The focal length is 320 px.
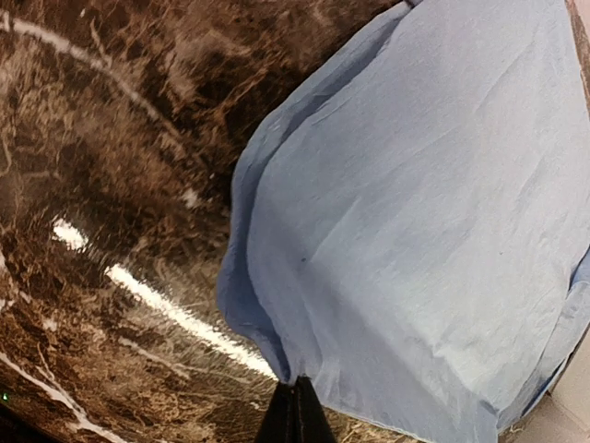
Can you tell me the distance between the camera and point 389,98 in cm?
16.2

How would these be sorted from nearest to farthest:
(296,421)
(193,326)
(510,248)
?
(296,421) → (193,326) → (510,248)

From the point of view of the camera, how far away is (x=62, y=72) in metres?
0.106

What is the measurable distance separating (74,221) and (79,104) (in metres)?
0.054

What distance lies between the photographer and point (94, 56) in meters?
0.110

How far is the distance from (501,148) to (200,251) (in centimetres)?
22.7

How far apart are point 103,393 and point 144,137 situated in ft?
0.485

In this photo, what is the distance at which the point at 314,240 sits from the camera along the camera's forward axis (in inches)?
6.59

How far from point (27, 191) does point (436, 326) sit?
280 millimetres

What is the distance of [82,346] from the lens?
0.137 metres

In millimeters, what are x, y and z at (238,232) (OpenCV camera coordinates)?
(-23, 5, 151)

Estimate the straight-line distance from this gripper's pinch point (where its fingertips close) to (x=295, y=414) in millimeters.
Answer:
20

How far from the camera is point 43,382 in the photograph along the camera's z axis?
0.433 feet

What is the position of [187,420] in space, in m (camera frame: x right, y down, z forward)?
(-0.064, 0.127, 0.170)

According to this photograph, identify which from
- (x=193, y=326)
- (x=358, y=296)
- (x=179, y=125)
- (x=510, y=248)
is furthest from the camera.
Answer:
(x=510, y=248)

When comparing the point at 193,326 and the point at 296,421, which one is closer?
the point at 296,421

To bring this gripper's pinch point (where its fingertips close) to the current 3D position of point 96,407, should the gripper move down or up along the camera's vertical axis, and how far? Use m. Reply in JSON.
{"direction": "down", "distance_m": 0.059}

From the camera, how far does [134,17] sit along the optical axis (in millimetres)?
112

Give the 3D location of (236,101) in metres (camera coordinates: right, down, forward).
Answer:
(-0.023, -0.056, 0.138)

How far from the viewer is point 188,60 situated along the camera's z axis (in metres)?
0.126

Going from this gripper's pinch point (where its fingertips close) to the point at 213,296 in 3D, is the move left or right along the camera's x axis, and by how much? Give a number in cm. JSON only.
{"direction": "left", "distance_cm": 4.0}

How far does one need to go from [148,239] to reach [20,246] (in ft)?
0.228

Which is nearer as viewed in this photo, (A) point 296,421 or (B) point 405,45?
(A) point 296,421

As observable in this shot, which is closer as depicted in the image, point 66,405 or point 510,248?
point 66,405

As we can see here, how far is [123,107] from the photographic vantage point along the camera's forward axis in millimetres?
121

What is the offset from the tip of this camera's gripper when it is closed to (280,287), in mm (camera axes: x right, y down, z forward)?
(-6, -20, 70)

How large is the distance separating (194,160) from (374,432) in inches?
10.68
